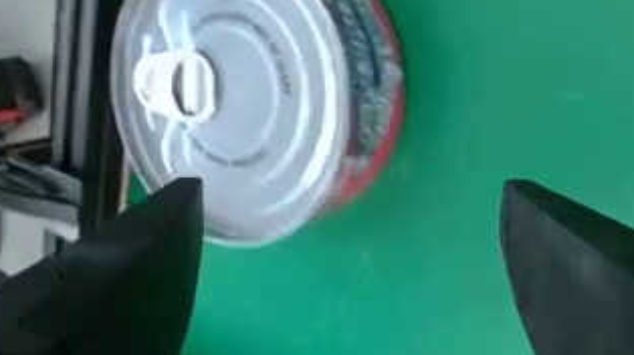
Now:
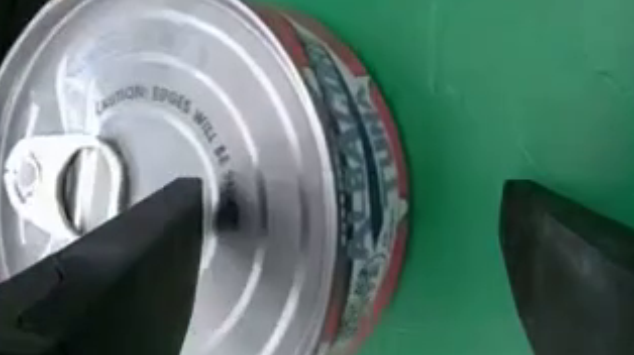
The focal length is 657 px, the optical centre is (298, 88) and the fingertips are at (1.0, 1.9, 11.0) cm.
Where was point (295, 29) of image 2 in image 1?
out of view
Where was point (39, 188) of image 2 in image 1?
[157, 89]
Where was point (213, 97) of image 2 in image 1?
[266, 15]
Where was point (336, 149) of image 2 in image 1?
[346, 34]
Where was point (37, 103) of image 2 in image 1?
[148, 32]
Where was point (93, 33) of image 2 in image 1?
out of view
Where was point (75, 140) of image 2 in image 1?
[178, 53]
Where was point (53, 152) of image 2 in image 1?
[164, 64]
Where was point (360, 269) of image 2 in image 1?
[368, 110]
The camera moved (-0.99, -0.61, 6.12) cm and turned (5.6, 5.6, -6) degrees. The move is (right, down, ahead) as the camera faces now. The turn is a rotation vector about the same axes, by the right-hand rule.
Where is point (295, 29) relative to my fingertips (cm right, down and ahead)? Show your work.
Same point in image 1: out of view, so can't triangulate
Depth by eye ~ 11.3 cm
Right of the camera = (x - centre x) * depth / focal length = (295 - 298) * 11.3 / 657 = -0.1 cm
Down from the camera = (y - centre y) * depth / focal length = (29 - 88) * 11.3 / 657 = -1.0 cm
From the fingertips = (right, down, depth) - fingertips = (-0.1, -1.0, 11.3) - (1.0, 1.9, 11.0) = (-1.1, -2.9, 0.3) cm
Would closing now pinch that exact spot? no
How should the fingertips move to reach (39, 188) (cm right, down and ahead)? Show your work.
Same point in image 1: (157, 89)
Lens distortion: small
With the camera's turn undone = (157, 89) rotated by (-5.6, -5.6, 6) degrees = (85, 136)
Parallax in y = 136 - 188 = -52 px
Pixels from centre = 136 - 88 = 48 px
Depth = (focal length * move down - pixels from centre * move ahead) / parallax = (657 * (-0.61) - 48 * 6.12) / (-52) = (-400.77 - 293.76) / (-52) = -694.53 / (-52) = 13.4 cm
Right of the camera = (x - centre x) * depth / focal length = (39 - 298) * 13.4 / 657 = -5.3 cm
Down from the camera = (y - centre y) * depth / focal length = (188 - 88) * 13.4 / 657 = 2.0 cm
From the fingertips = (right, down, depth) - fingertips = (-5.3, 2.0, 13.4) - (1.0, 1.9, 11.0) = (-6.3, 0.1, 2.4) cm
Would closing now pinch that exact spot? no
